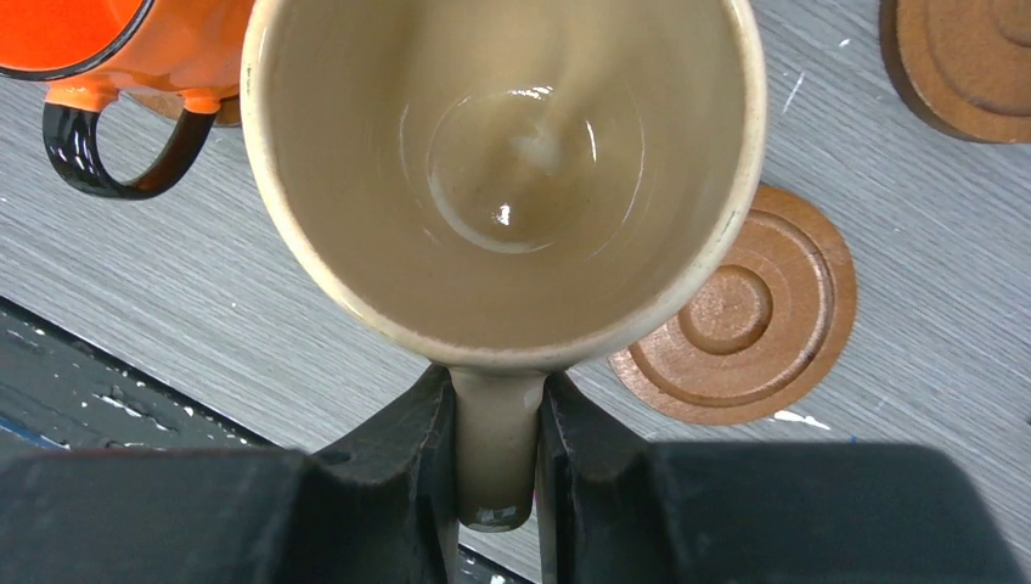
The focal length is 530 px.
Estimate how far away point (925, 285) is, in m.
0.23
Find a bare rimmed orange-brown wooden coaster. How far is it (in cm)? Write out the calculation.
Pixel: (739, 355)
Opposite edges: (674, 417), (837, 230)
Size in the image = sqrt((837 - 674)**2 + (417 - 230)**2) = 248 px
Actual size ~ 10.6 cm
Distance from the camera = focal length * actual size / size in the image = 530 * 10.6 / 248 = 22.7 cm
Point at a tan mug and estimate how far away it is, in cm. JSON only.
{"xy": [506, 145], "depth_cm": 15.4}
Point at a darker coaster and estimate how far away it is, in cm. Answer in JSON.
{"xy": [169, 110], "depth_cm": 21.6}
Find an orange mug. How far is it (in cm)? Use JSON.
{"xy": [127, 43], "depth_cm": 13.4}
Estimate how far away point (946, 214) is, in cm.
22.1
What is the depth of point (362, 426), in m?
0.09
